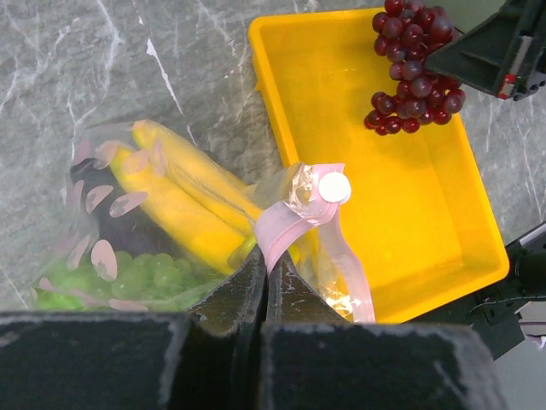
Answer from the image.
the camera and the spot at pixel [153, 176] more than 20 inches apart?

no

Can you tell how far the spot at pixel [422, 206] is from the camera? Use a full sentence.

In camera coordinates, the spot at pixel [422, 206] has a depth of 19.6 inches.

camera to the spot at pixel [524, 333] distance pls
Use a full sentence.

The distance between the lens and the spot at pixel [524, 333] is 20.1 inches.

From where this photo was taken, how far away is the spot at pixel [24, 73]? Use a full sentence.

The spot at pixel [24, 73] has a depth from the camera of 15.7 inches.

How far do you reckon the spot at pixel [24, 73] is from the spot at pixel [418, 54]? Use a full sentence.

Going straight from the spot at pixel [24, 73] to the spot at pixel [418, 54] covers 16.2 inches.

